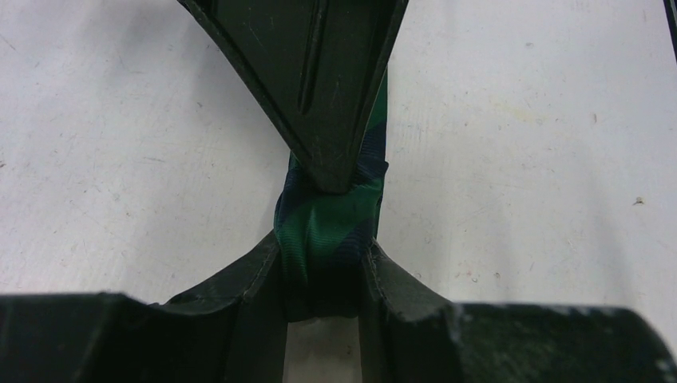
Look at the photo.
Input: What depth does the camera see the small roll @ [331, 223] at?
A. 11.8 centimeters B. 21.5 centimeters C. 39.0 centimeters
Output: A
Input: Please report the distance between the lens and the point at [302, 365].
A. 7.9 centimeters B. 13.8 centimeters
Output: B
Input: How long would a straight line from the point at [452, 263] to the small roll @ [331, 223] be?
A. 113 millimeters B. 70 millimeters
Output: B
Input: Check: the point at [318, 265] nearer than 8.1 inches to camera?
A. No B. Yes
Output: B
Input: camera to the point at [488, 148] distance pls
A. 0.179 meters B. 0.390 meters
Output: A
